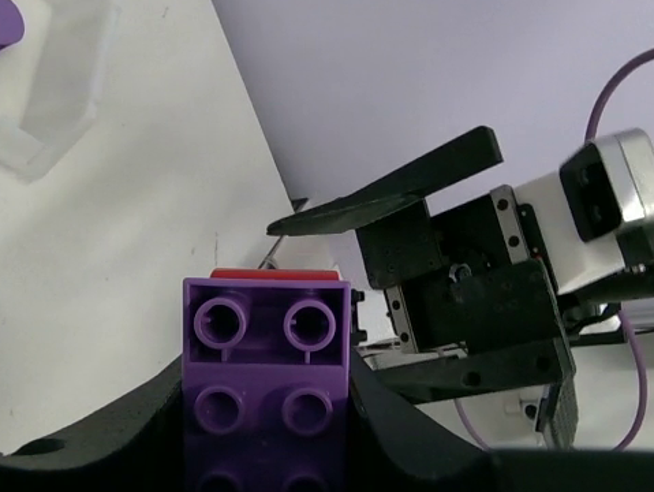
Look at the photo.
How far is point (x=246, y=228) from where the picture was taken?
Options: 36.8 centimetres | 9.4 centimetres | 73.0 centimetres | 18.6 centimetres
73.0 centimetres
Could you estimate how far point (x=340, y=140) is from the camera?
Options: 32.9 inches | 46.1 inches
32.9 inches
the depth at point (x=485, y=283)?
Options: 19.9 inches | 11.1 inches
11.1 inches
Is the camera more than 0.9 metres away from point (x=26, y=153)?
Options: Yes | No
No
